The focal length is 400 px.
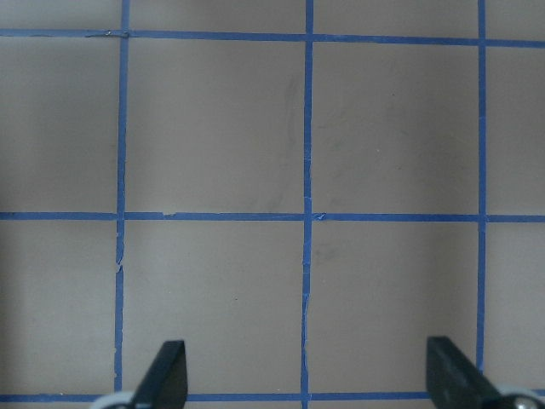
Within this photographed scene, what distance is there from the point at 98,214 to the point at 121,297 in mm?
112

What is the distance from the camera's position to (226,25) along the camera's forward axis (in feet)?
1.70

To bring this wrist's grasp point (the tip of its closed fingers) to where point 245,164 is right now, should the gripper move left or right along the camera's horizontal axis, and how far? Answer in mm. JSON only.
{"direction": "left", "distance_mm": 49}

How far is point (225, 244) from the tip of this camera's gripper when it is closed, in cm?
36.6

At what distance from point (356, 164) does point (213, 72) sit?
22.3 centimetres

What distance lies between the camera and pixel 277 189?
52.1 centimetres

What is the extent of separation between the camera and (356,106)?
52.5cm

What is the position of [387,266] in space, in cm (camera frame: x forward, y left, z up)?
(52.7, -15.2, -8.0)

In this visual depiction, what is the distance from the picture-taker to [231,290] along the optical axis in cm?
51.9

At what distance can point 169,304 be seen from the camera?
51.6cm

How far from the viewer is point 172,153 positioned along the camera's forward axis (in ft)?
1.69

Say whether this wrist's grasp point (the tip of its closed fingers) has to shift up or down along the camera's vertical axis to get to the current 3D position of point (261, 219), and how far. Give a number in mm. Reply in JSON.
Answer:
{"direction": "up", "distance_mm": 40}

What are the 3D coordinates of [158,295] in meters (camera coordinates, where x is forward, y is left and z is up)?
(0.515, 0.150, -0.116)

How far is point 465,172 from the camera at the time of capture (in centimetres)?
53.1

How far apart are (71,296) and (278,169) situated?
1.032 ft

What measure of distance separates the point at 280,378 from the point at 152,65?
1.457 ft

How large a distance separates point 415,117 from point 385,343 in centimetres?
30.5

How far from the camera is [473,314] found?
531mm

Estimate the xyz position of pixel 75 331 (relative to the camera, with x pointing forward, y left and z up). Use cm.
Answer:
(51.1, 25.7, -16.2)

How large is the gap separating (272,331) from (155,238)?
196 millimetres

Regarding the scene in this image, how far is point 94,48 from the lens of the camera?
513 mm

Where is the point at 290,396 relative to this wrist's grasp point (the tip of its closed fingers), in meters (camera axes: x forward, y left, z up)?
(0.361, -0.010, -0.194)
